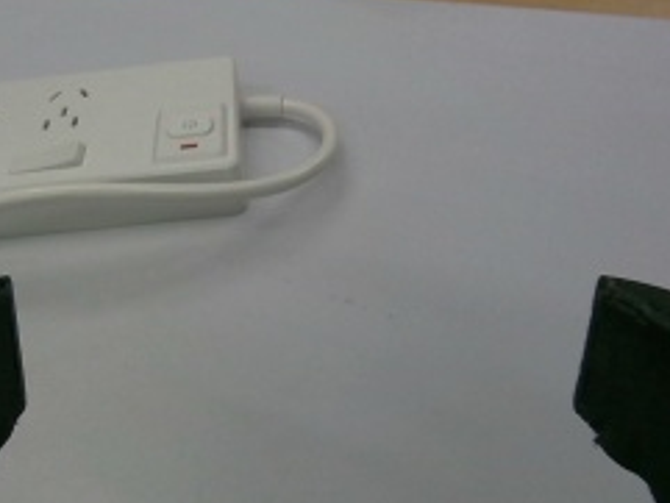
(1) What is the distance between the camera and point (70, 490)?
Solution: ~6.3 inches
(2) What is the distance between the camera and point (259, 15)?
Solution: ~14.3 inches
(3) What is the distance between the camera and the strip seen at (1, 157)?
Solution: ~9.0 inches
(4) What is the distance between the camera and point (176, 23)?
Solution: ~14.2 inches
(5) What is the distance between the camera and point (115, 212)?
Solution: ~9.1 inches
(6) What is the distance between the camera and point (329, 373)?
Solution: ~7.4 inches
